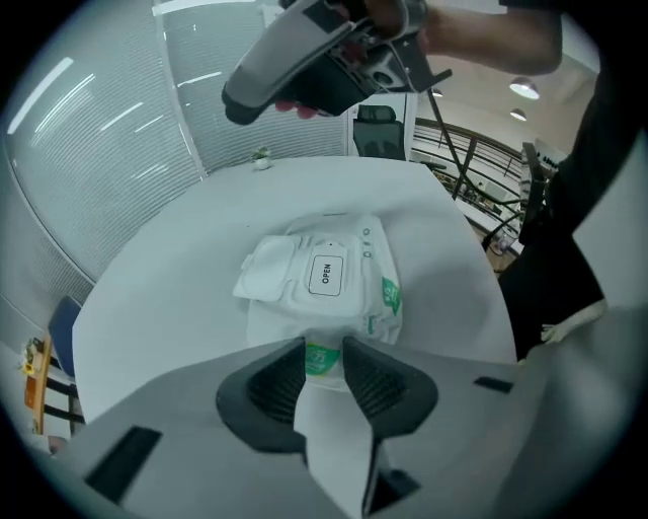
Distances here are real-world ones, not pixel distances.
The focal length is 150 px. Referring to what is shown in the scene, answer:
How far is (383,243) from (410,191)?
248 mm

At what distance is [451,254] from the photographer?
19.0 cm

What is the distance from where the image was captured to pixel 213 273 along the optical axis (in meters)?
0.211

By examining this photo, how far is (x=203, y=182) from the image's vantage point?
59.7 cm

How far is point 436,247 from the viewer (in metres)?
0.201

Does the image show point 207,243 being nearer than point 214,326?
No

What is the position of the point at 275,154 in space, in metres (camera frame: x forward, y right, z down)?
(0.878, -0.323, -0.703)

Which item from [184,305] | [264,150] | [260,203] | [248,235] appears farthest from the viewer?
[264,150]

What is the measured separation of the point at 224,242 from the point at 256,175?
1.214 ft

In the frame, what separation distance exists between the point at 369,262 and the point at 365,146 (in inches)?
51.93

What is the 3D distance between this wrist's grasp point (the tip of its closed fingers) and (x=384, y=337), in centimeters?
5.2

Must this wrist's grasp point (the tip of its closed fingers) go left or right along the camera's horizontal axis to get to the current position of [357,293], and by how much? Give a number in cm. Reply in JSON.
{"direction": "right", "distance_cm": 2.4}

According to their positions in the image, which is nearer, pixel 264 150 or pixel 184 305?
pixel 184 305

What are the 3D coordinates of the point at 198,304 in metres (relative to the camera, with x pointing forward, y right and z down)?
(0.176, -0.177, 0.064)

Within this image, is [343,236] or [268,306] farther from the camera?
[343,236]

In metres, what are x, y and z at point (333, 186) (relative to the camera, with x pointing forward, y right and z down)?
(0.360, 0.023, -0.184)

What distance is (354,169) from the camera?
1.425 ft

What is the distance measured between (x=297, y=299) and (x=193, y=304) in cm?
16.8

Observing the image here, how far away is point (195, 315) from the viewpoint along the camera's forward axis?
0.165 meters

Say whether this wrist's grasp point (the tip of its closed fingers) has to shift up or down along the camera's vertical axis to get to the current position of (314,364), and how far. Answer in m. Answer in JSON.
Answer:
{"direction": "down", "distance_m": 0.034}

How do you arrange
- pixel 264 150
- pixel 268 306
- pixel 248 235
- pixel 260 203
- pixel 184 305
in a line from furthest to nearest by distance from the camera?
pixel 264 150 > pixel 260 203 > pixel 248 235 > pixel 184 305 > pixel 268 306

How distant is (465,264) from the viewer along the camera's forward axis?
17.7 centimetres

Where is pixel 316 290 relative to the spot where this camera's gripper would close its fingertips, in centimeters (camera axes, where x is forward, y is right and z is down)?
(3.3, -1.5, -2.4)

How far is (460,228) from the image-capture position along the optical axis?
0.739 feet

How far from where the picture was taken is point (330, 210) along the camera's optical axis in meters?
0.287

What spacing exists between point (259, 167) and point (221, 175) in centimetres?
26.6

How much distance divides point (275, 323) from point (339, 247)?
10.4 cm
